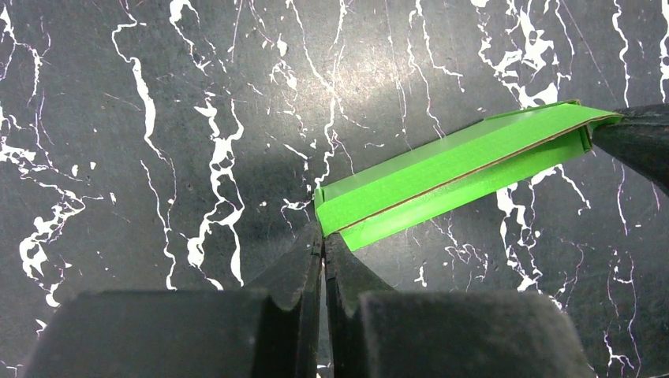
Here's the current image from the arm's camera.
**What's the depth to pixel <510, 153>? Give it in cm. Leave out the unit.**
13.2

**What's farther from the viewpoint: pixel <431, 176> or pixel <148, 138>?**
pixel <148, 138>

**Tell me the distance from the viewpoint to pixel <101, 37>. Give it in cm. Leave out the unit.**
20.5

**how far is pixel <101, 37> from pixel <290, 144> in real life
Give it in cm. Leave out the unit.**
13.1

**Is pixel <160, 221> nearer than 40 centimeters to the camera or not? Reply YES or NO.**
YES

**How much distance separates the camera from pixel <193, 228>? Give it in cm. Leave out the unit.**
22.9

